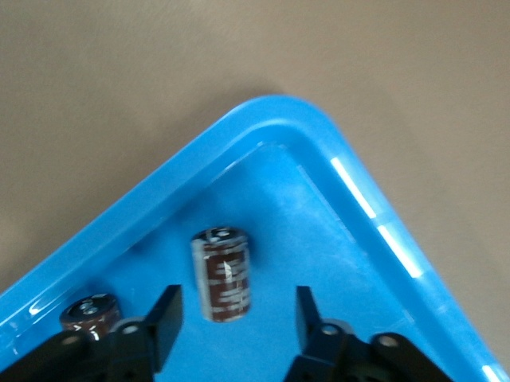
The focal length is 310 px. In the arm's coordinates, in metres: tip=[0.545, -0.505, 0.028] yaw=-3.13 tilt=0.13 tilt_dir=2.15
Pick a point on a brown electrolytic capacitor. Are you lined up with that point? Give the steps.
Brown electrolytic capacitor: pixel (223, 274)
Spot straight below the gripper: (238, 298)
Gap right in the image ≈ -0.008 m
Gap up in the image ≈ 0.017 m
Image right, in the arm's axes = (cos(yaw), sin(yaw)) = (cos(-3.13), sin(-3.13)) = (-1.000, -0.012)
Image up, in the arm's axes = (-sin(yaw), cos(yaw)) = (0.012, -1.000)
Move = gap right × image right + gap up × image up = -0.008 × (-1.000, -0.012) + 0.017 × (0.012, -1.000) = (0.008, -0.017) m
Target = tip + move = (0.545, -0.505) + (0.008, -0.017) = (0.553, -0.522) m
Length of the move = √(0.008² + (-0.017)²) = 0.019 m
Lined up (within 0.02 m)? 0.019 < 0.02, so yes
